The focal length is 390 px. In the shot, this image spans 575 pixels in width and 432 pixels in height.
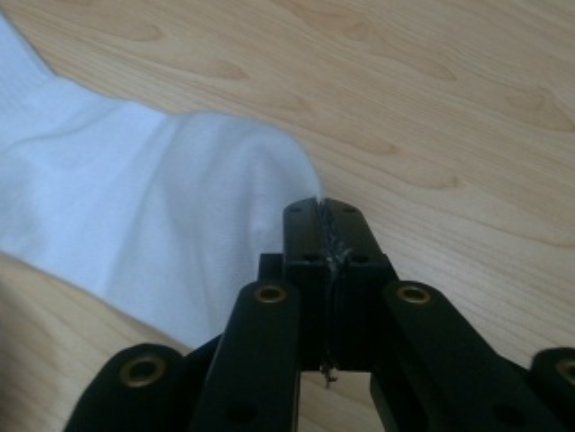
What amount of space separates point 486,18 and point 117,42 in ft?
0.68

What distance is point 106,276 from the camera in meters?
0.16

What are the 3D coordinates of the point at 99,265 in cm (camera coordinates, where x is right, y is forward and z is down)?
(-7.7, 15.9, 2.0)

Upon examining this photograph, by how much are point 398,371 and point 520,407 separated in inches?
0.91

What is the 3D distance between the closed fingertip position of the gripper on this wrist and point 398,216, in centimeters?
8.0

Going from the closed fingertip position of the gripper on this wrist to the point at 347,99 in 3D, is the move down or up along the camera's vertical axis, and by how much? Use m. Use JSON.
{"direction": "up", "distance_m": 0.065}

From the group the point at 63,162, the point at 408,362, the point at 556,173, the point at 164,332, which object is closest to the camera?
the point at 408,362

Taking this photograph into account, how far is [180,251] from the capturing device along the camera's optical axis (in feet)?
0.52

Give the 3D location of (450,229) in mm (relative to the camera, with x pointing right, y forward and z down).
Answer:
(74, 180, 6)

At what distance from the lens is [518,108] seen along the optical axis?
20.8 centimetres

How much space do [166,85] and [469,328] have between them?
176mm

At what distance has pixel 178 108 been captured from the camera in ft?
0.61

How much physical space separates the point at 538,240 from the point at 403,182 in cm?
6.7

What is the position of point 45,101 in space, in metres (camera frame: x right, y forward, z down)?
(-0.115, 0.181, -0.054)

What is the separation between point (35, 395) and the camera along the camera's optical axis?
14.1cm

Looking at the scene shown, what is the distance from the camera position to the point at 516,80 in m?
0.21

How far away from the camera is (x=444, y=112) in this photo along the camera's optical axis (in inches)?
7.95

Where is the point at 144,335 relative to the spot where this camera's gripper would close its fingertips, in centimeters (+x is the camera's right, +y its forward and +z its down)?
(-6.3, 3.9, 4.0)

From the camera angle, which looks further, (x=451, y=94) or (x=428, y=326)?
(x=451, y=94)

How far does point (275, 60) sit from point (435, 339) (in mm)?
176

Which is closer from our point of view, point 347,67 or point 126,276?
point 126,276

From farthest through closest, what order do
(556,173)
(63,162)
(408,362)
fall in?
(556,173) > (63,162) > (408,362)

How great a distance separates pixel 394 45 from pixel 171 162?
13.7cm

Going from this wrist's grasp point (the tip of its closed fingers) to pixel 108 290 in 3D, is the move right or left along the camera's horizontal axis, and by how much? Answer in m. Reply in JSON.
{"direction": "left", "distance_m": 0.079}

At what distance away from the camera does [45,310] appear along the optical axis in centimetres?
15.1

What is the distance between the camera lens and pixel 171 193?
0.541ft

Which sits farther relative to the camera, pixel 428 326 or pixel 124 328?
pixel 124 328
